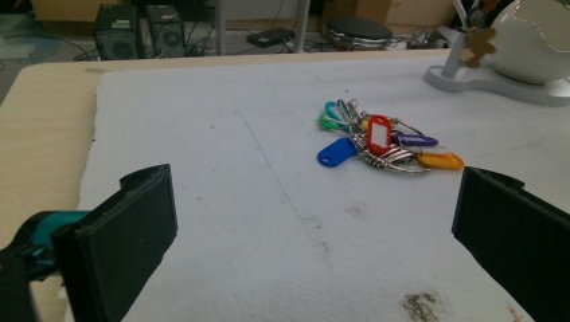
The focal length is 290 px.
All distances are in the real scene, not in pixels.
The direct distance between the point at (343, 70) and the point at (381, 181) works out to 0.225 m.
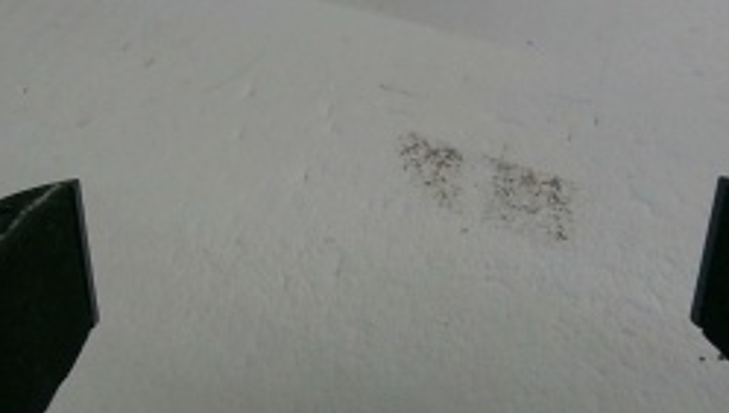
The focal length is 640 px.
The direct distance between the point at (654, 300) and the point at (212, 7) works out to 0.180 m.
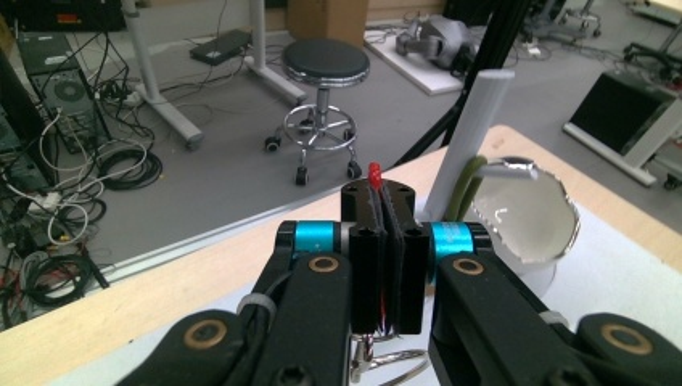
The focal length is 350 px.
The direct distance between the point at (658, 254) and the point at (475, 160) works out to 0.472 m.
